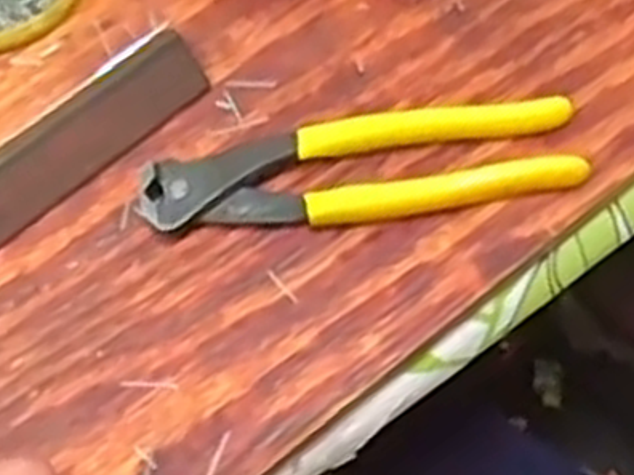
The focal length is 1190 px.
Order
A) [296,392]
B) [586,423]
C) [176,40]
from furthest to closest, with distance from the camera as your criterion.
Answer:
[586,423], [176,40], [296,392]

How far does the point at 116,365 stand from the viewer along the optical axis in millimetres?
434

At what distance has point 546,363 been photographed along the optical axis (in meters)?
1.197

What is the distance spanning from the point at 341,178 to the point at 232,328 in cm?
7.3

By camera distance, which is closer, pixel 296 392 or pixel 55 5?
pixel 296 392

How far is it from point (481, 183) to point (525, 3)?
9.3cm

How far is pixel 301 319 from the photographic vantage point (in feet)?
1.457

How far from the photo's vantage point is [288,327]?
442 millimetres

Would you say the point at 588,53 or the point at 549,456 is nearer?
the point at 588,53

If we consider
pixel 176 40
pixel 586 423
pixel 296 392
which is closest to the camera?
pixel 296 392

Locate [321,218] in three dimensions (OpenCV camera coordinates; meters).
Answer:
(0.002, -0.007, 0.451)

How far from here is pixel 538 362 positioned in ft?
3.926

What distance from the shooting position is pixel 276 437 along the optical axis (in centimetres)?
41.9

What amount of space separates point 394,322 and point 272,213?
6.2cm

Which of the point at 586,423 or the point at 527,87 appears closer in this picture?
the point at 527,87

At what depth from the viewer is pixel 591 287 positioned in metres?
1.245

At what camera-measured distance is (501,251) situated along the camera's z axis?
0.448 metres

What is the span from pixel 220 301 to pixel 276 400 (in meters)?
0.044

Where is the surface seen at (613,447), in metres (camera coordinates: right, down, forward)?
(0.295, 0.209, 1.172)

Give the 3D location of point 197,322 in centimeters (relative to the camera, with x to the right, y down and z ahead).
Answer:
(-4.4, 3.1, 44.0)

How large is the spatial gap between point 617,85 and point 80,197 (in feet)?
0.709

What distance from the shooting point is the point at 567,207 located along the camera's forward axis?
453 mm

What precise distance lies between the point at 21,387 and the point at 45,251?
0.178 ft
